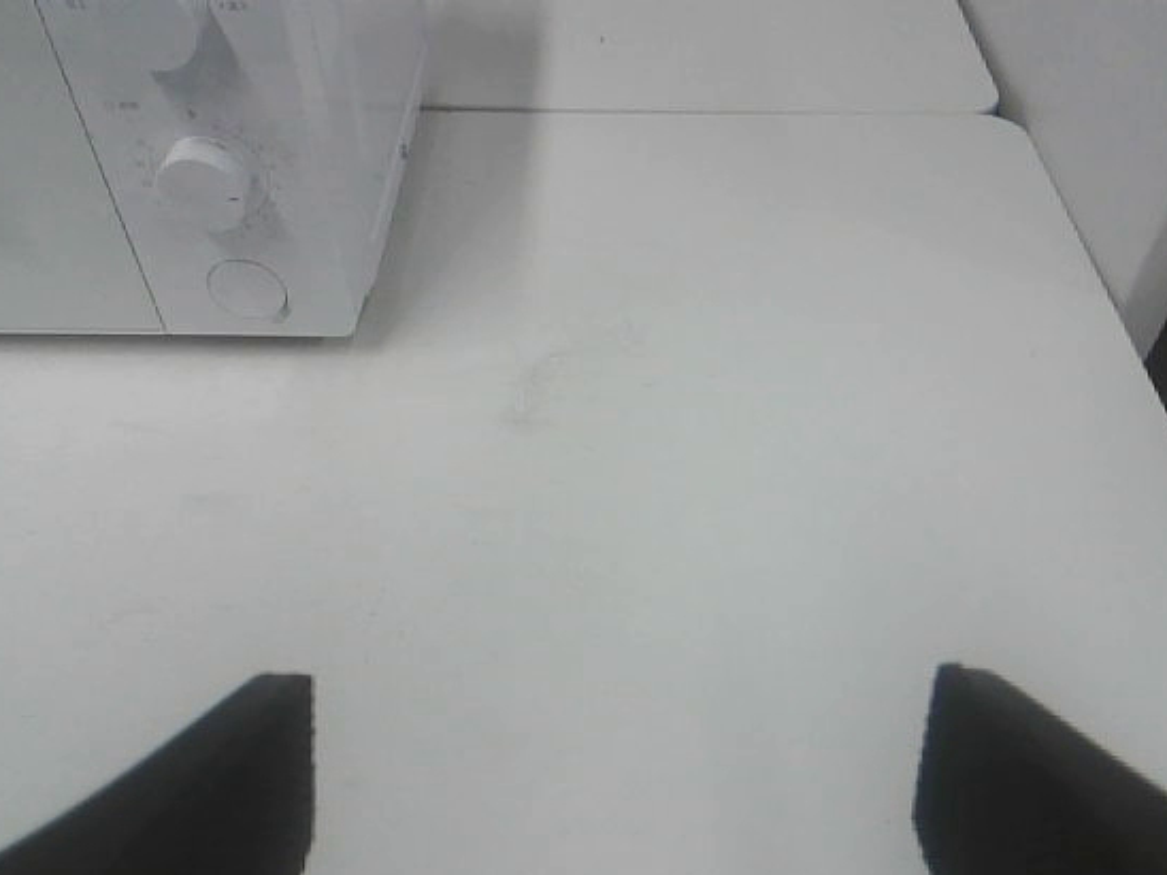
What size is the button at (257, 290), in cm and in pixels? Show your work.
Physical size ≈ 3.6 cm
Opposite edges: (209, 286), (287, 293)
Size in pixels = sqrt((287 - 209)^2 + (293 - 286)^2) = 78 px
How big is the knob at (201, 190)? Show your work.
Physical size ≈ 3.7 cm
Opposite edges: (187, 220), (226, 142)
Size in pixels = sqrt((226 - 187)^2 + (220 - 142)^2) = 87 px
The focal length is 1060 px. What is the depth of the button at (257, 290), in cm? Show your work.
Depth = focal length * physical size / size in pixels = 1060 * 3.6 / 78 = 48.9 cm
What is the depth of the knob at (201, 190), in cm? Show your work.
Depth = focal length * physical size / size in pixels = 1060 * 3.7 / 87 = 45.1 cm
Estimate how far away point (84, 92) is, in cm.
43.0
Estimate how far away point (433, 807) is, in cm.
37.9
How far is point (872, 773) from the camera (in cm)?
38.9
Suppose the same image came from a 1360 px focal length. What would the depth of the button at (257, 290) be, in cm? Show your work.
Depth = focal length * physical size / size in pixels = 1360 * 3.6 / 78 = 62.8 cm
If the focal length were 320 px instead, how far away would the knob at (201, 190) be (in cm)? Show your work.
Depth = focal length * physical size / size in pixels = 320 * 3.7 / 87 = 13.6 cm
